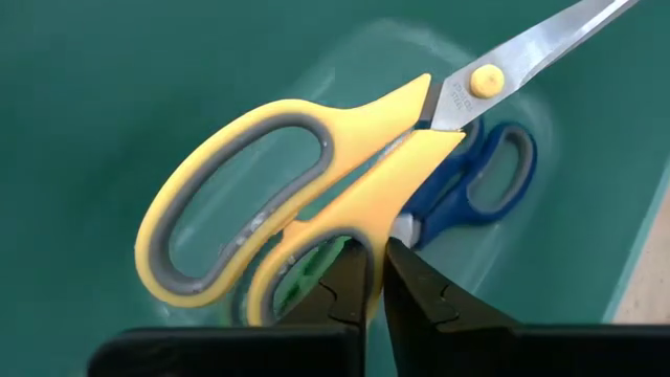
Between the surface at (x=395, y=211) and the surface at (x=654, y=52), the more distant from the lens is the surface at (x=654, y=52).
Between the surface at (x=424, y=239) and the surface at (x=496, y=63), the more distant from the lens is the surface at (x=424, y=239).
Between the surface at (x=559, y=213) and the surface at (x=486, y=85), the more distant from the lens is the surface at (x=559, y=213).
The distance between the camera and the surface at (x=488, y=278) comes out to 18 cm.
As the crow flies, the surface at (x=486, y=85) to the surface at (x=395, y=211) is 4 cm.
The real-world distance between the surface at (x=488, y=278) and the surface at (x=654, y=52) is approximately 13 cm.
